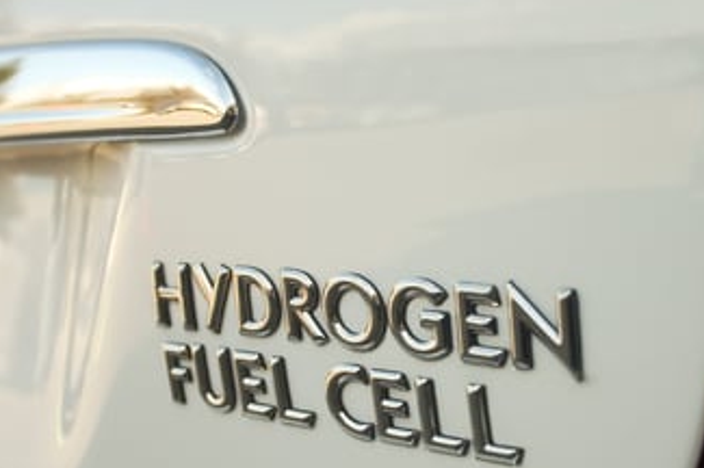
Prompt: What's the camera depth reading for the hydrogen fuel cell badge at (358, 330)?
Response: 34.4 inches.

